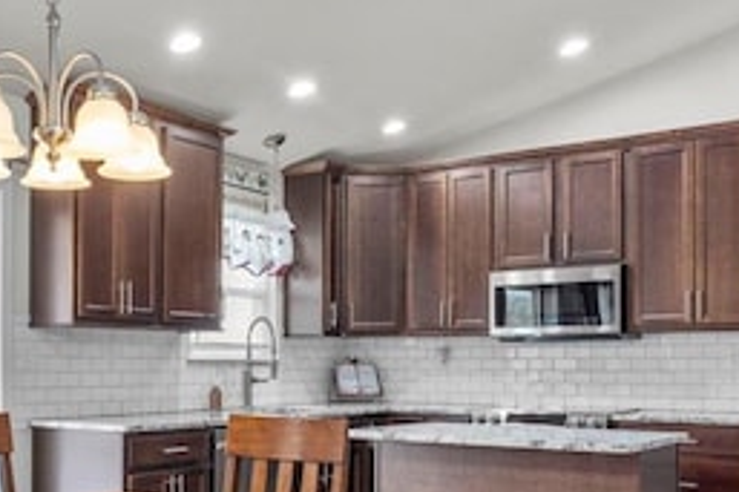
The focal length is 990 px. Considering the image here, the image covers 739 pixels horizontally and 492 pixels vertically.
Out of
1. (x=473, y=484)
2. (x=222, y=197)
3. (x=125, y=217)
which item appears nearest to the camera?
(x=473, y=484)

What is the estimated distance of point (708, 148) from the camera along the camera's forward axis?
5.88 metres

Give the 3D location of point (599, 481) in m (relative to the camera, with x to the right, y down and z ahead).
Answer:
(0.82, 0.87, 3.75)

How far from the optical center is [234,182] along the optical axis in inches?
239

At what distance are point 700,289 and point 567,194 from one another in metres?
0.91

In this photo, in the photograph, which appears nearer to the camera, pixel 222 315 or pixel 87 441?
pixel 87 441

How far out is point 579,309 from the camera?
598 cm

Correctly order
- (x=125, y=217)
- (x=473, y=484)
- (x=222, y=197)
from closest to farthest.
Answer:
1. (x=473, y=484)
2. (x=125, y=217)
3. (x=222, y=197)

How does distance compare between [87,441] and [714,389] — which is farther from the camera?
[714,389]

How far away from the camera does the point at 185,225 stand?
5062 millimetres

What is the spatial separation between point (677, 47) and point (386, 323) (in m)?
2.25

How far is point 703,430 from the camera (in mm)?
5357

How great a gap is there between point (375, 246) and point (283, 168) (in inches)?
30.6

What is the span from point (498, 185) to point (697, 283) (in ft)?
4.16

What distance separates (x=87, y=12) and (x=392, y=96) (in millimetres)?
2219

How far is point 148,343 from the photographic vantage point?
5.22m

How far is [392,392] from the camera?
6.90 meters

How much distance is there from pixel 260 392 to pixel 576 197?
2173 millimetres

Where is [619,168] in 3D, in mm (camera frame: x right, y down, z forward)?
(1358, -406, 6076)

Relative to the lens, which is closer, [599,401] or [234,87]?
[234,87]

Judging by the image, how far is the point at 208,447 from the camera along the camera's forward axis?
4659 millimetres

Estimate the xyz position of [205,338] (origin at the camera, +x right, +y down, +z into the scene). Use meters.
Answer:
(-0.97, 0.54, 5.78)

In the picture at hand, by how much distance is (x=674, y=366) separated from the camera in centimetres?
612
